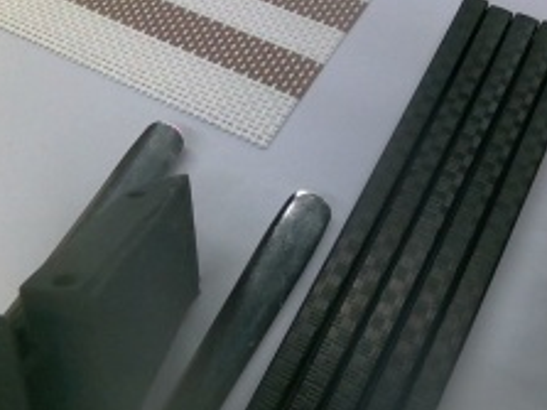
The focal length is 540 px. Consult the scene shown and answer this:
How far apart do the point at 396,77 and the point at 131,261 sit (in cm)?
7.7

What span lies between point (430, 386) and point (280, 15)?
0.093m

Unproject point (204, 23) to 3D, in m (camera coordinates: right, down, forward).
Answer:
(-0.017, -0.046, 0.135)

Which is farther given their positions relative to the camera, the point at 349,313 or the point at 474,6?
the point at 474,6

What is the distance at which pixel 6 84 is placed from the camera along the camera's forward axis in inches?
5.29

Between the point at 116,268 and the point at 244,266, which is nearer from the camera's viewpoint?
the point at 116,268

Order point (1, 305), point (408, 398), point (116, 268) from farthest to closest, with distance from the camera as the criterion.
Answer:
point (1, 305), point (408, 398), point (116, 268)

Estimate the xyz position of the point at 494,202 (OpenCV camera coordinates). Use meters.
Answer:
(0.043, 0.000, 0.099)

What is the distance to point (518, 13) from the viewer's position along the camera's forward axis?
11.7cm

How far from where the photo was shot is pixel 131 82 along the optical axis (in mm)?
130

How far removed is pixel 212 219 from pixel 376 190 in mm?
34

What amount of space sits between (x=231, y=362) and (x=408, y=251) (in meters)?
0.037

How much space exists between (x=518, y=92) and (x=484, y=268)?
0.136ft

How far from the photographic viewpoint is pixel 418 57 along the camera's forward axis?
0.122 meters

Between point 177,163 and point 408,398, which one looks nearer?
point 408,398

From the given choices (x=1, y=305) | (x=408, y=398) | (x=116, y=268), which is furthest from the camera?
(x=1, y=305)

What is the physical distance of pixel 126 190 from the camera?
0.114 metres

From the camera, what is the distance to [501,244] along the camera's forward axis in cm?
9.5

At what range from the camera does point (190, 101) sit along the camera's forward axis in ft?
0.410

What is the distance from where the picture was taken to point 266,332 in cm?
10.0

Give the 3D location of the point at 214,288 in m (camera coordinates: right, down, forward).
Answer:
(-0.011, 0.016, 0.105)

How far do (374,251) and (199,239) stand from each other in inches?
1.39

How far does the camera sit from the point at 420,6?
0.129m
